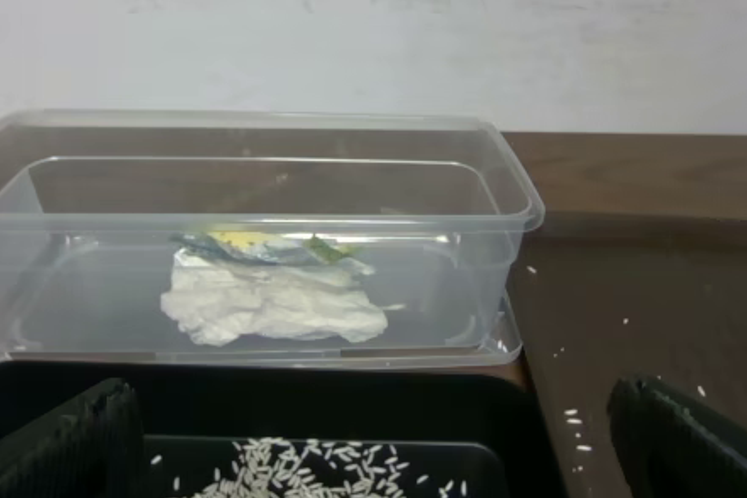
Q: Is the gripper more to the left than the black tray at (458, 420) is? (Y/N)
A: Y
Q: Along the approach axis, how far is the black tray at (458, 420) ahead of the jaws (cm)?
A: About 13.0cm
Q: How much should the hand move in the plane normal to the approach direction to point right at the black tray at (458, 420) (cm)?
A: Right 4.3cm, down 14.3cm
